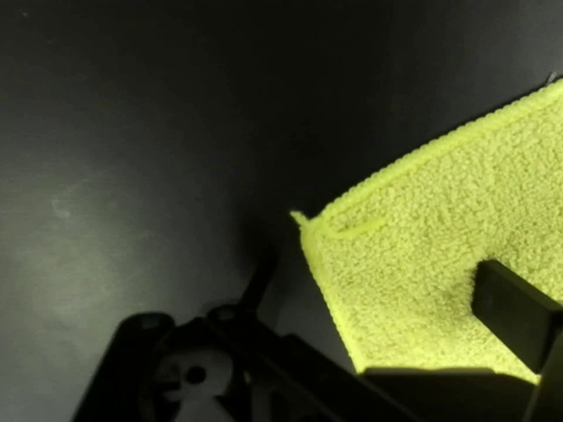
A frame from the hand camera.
- camera range to the spot at pixel column 8, row 215: 15.4 centimeters
- the spot at pixel column 434, row 401–the spot at pixel column 58, row 181 distance: 13.4 centimeters
- depth at the spot at pixel column 434, row 401: 8.6 centimeters
- the spot at pixel column 71, row 237 ↔ the spot at pixel column 490, row 238 distance: 14.9 centimeters
- the spot at pixel column 524, row 126 distance to camera: 14.0 centimeters
- farther from camera (the spot at pixel column 71, row 237 vs the spot at pixel column 284, row 17): the spot at pixel column 71, row 237
- the spot at pixel column 58, row 181 range from camera: 15.0 centimeters
